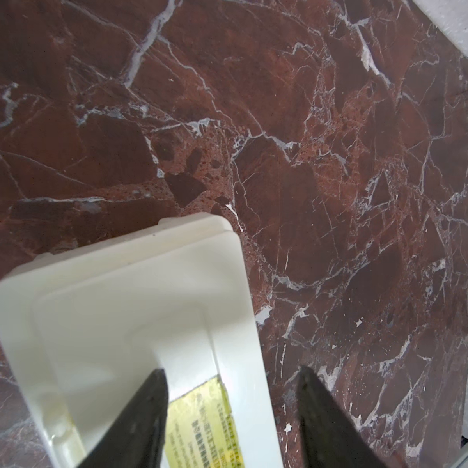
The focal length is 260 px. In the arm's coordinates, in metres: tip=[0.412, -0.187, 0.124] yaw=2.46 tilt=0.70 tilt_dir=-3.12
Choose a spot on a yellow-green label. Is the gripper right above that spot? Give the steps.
Yellow-green label: at (200, 429)
Going straight down, the gripper lands at: (209, 360)
Gap right in the picture ≈ -0.005 m
Gap up in the picture ≈ -0.025 m
Picture right, in the arm's axes = (cos(yaw), sin(yaw)) = (cos(2.46), sin(2.46)) = (-0.777, 0.630)
Picture up, in the arm's axes = (-sin(yaw), cos(yaw)) = (-0.630, -0.777)
Move = gap right × picture right + gap up × picture up = -0.005 × (-0.777, 0.630) + (-0.025) × (-0.630, -0.777) = (0.020, 0.016) m
New position = tip + move = (0.412, -0.187) + (0.020, 0.016) = (0.432, -0.171) m
Distance to move = √(0.020² + 0.016²) = 0.026 m
Lined up (within 0.02 m)? 0.026 ≥ 0.02, so no
